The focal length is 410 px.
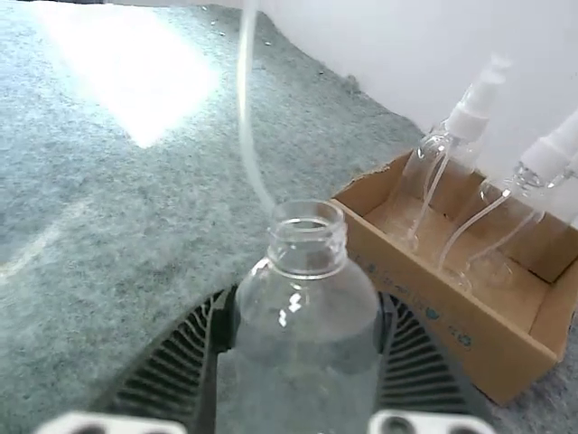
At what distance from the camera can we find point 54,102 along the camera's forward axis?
0.365 meters

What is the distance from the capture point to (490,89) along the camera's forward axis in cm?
24.8

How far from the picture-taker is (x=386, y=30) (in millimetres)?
533

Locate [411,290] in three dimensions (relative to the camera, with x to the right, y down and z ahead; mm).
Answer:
(70, 45, 250)

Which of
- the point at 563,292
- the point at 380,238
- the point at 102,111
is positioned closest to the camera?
the point at 380,238

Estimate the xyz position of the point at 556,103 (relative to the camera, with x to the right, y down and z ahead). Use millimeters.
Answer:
(264, -116, 415)

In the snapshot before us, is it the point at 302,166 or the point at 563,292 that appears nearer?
the point at 563,292

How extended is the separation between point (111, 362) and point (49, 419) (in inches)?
1.39

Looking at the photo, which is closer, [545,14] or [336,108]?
[545,14]

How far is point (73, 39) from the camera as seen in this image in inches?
18.55

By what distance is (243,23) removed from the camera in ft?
2.168

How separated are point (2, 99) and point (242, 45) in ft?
1.099

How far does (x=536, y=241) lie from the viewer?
13.37 inches

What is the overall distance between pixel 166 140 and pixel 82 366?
217 mm

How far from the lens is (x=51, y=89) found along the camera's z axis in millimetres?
381

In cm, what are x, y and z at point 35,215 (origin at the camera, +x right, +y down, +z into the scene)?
(-17.0, -0.2, 26.5)

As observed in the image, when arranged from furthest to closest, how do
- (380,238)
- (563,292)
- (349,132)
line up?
(349,132), (563,292), (380,238)

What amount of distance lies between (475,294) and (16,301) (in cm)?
30.4

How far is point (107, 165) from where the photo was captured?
319 mm

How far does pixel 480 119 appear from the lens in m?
0.258

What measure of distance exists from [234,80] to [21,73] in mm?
219

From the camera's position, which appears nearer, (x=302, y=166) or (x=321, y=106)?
(x=302, y=166)

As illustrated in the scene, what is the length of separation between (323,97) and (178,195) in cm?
28.8
